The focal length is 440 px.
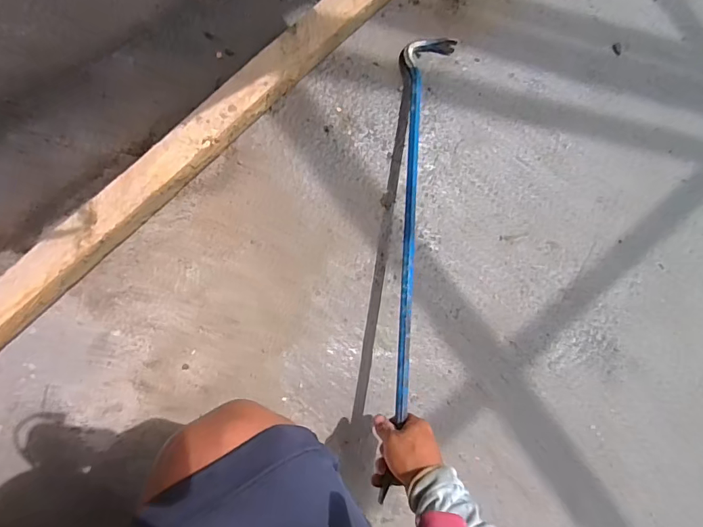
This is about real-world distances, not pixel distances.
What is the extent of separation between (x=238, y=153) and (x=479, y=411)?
0.562 meters

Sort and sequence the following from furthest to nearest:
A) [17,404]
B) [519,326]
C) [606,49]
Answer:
[606,49]
[519,326]
[17,404]

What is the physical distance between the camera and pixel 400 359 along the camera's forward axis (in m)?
0.611

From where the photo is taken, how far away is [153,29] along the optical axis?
0.652 m

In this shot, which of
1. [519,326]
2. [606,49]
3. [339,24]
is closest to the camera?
[339,24]

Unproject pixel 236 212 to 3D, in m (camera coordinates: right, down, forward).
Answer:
(-0.176, -0.077, 0.669)

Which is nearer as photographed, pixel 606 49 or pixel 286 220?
pixel 286 220

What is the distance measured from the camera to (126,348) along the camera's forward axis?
609 millimetres

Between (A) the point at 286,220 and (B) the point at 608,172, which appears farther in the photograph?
(B) the point at 608,172

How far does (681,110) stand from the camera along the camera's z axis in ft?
2.743

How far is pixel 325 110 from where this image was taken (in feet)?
2.339

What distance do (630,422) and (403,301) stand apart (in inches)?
18.98

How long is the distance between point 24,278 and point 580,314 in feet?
2.733

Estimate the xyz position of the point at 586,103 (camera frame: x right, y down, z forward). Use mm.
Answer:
(431, -293, 812)

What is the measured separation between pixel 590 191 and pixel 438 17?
0.406m

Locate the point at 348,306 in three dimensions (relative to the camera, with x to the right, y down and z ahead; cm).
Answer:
(-0.5, 6.8, 68.9)

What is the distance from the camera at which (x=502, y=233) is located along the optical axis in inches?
29.77

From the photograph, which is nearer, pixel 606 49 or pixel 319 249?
pixel 319 249

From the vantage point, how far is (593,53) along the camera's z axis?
2.689ft

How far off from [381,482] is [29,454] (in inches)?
17.79

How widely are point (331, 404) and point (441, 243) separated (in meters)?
0.314

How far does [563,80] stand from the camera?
805 millimetres

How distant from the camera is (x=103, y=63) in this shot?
630mm
